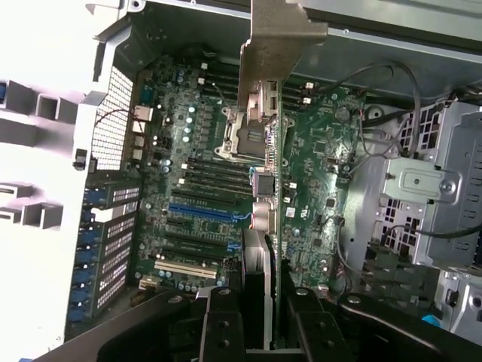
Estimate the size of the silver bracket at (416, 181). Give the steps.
Physical size ≈ 8.7 cm
Edges: (385, 176), (458, 188)
Size in pixels = √((458 - 385)² + (188 - 176)²) = 74 px
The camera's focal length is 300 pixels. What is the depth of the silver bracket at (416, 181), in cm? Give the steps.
Distance from the camera = focal length · physical size / size in pixels = 300 · 8.7 / 74 = 35.3 cm
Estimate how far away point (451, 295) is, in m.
0.336
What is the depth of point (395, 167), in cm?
33.7
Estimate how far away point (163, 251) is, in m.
0.415
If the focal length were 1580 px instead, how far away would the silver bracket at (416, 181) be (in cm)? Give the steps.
Distance from the camera = focal length · physical size / size in pixels = 1580 · 8.7 / 74 = 185.8 cm
